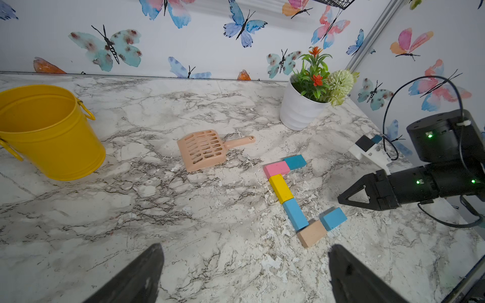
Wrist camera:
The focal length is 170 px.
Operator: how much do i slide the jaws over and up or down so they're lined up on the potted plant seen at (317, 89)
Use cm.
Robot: 18.2 cm to the right, 3.3 cm up
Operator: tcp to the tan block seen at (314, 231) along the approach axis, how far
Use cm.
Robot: Approximately 17.5 cm
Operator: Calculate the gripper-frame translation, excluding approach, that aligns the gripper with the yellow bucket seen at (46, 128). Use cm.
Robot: 26.7 cm to the left, 1.4 cm up
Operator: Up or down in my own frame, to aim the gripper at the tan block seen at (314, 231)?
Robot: Down
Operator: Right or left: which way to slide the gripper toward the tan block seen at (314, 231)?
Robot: Right
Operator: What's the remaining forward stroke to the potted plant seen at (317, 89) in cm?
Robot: Approximately 38.7 cm
